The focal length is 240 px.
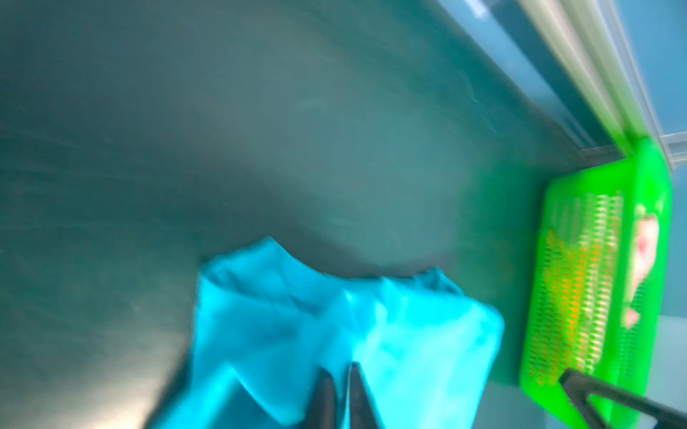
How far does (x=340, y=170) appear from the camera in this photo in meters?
0.175

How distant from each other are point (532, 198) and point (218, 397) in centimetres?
40.9

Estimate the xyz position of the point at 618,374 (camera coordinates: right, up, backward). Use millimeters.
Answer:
(299, -153, -257)

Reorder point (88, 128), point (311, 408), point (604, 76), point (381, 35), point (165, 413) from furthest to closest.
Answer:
point (604, 76) > point (381, 35) > point (165, 413) > point (88, 128) > point (311, 408)

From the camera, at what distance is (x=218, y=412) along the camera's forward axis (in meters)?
0.130

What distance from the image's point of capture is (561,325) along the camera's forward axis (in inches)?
11.96

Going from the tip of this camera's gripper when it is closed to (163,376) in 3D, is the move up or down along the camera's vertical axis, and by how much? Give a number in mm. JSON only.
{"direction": "down", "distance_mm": 27}

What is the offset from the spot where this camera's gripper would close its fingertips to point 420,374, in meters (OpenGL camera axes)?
(0.061, -0.056, -0.086)

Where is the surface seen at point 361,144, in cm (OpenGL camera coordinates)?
(1.6, 5.5, -18.3)

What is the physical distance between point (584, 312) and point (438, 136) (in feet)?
0.894

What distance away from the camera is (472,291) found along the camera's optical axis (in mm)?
275

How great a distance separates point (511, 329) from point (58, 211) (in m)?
0.448

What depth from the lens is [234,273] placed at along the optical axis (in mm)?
142

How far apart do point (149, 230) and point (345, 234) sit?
4.59 inches

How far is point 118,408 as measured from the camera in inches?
4.73

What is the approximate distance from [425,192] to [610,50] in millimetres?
183

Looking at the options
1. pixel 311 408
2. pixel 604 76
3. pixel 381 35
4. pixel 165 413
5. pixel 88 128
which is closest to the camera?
pixel 311 408

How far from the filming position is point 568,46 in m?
0.195

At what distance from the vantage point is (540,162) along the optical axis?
13.40 inches

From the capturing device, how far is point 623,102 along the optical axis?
0.233 meters

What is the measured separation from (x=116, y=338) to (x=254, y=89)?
0.142 meters

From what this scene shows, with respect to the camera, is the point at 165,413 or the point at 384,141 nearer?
the point at 165,413

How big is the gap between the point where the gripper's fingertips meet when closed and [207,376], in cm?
8.7

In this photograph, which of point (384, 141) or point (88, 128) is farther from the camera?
point (384, 141)

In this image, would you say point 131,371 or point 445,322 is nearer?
point 131,371

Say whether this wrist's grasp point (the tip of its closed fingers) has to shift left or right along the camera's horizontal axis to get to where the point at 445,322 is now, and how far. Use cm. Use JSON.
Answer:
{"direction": "right", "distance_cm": 8.2}

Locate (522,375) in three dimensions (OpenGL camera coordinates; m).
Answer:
(0.258, -0.202, -0.338)
